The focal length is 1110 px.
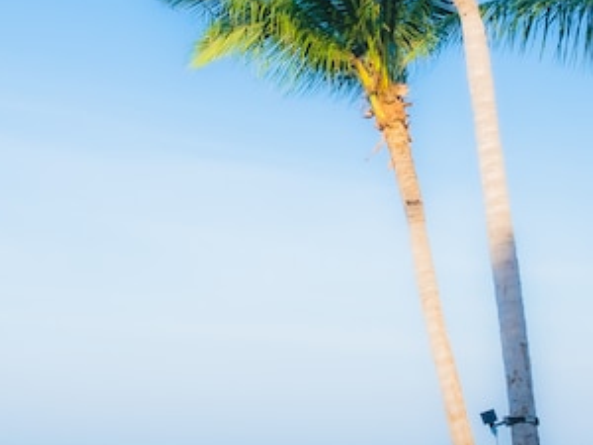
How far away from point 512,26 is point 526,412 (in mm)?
6602

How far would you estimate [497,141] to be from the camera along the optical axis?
536 inches

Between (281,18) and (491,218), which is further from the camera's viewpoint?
(281,18)

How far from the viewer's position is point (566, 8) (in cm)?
1667

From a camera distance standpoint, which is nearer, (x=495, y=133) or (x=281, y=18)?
(x=495, y=133)

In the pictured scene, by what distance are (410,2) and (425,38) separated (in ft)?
2.54

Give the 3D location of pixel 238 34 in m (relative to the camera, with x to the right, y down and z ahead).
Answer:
(-1.02, -3.30, 19.31)

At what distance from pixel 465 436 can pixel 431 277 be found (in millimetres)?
2497

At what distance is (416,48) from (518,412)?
8.42 metres

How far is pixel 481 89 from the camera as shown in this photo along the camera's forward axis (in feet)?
45.2

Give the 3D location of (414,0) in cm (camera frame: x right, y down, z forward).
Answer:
(202, -383, 1921)

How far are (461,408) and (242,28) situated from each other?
7341mm

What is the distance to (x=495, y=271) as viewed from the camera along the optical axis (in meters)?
13.3

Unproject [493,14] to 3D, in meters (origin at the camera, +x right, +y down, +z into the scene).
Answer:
(3.01, -3.20, 17.22)

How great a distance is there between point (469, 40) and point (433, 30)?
222 inches

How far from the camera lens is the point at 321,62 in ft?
64.1

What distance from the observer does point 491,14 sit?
17.2m

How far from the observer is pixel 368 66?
19.1 m

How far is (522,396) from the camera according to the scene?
13060 millimetres

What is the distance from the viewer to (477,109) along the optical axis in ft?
45.1
